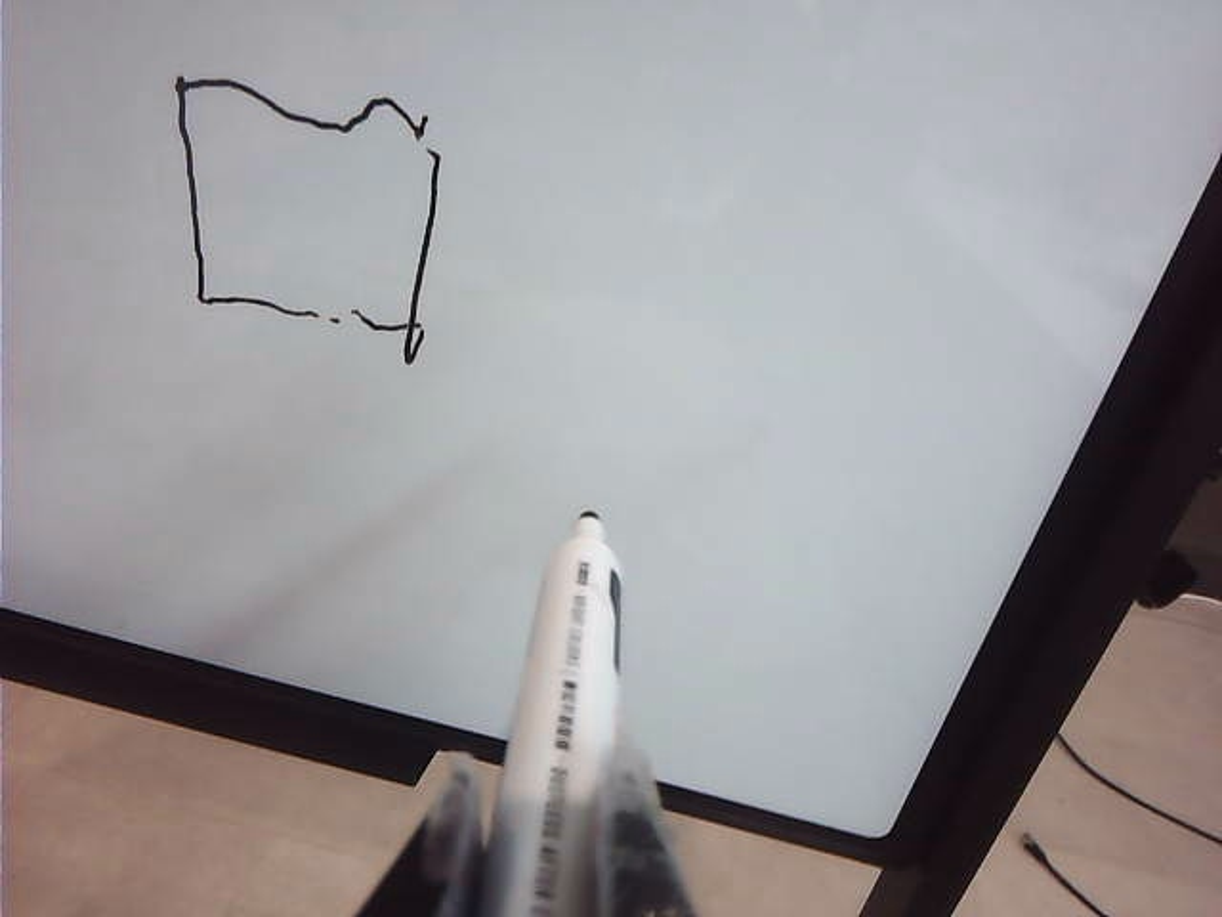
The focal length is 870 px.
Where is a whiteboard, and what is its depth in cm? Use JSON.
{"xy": [764, 285], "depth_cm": 29.7}
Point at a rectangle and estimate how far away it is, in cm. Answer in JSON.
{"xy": [304, 213], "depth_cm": 31.2}
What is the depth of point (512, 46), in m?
0.278
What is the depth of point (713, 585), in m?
0.353
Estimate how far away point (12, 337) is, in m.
0.354
